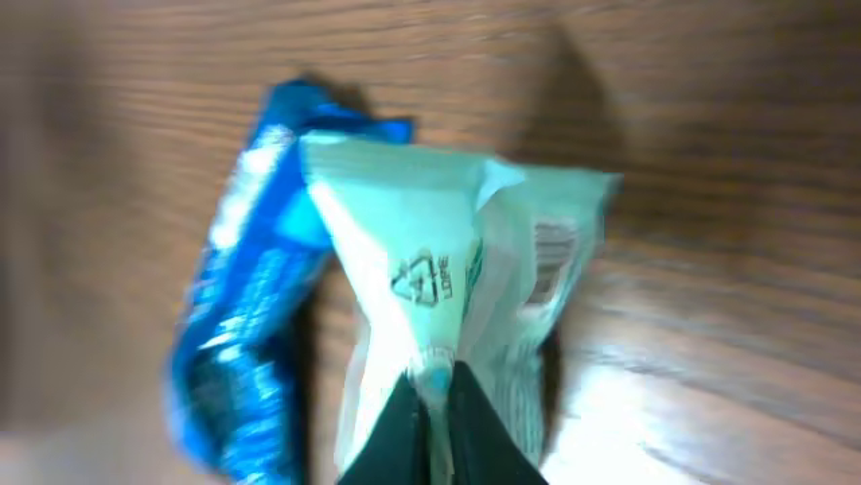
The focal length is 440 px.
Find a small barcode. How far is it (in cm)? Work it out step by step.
Position in the image: (554, 235)
Edges: (548, 300), (556, 222)
Size in the image = sqrt((556 - 548)^2 + (300 - 222)^2) = 78 px
True size: about 2.1 cm
Depth = focal length * true size / size in the image = 440 * 2.1 / 78 = 11.8 cm
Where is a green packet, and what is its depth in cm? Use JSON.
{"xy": [467, 231], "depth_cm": 9.0}
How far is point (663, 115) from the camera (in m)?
0.113
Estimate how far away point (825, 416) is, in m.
0.105
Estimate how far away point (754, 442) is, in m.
0.112
